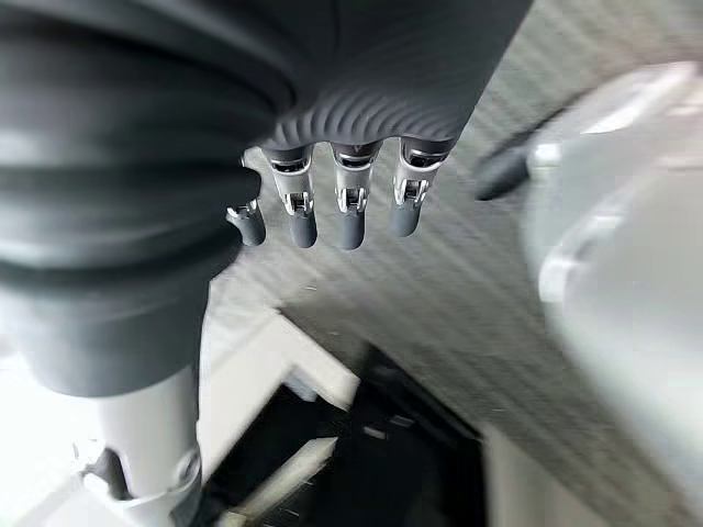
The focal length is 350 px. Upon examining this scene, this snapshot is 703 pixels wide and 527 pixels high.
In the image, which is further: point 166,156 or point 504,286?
point 504,286

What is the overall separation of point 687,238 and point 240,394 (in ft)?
1.73

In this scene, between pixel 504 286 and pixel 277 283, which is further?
pixel 277 283

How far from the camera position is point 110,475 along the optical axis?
0.07m

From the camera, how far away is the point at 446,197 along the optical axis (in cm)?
59.5

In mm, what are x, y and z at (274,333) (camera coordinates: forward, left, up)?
(681, 119, -101)

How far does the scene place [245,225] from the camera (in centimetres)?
15.4

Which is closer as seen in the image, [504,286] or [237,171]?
[237,171]

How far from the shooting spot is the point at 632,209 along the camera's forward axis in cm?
18.9

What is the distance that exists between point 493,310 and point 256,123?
2.175 feet

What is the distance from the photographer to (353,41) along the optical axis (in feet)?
0.19

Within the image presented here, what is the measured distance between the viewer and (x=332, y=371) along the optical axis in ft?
2.27

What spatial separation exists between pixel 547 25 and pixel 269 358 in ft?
2.14

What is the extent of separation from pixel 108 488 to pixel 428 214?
608mm

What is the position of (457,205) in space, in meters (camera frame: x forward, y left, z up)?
(0.594, -0.210, 0.130)

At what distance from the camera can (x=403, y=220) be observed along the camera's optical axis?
0.635ft

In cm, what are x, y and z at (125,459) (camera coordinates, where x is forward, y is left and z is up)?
(6.8, 4.1, -3.5)

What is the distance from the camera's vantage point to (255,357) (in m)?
0.61

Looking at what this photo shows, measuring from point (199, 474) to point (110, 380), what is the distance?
0.145 feet

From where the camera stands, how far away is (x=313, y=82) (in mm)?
64

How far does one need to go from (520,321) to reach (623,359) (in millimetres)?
533

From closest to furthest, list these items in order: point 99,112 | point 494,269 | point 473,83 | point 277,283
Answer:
point 99,112
point 473,83
point 494,269
point 277,283

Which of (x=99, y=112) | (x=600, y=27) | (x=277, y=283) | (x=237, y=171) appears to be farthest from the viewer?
(x=277, y=283)
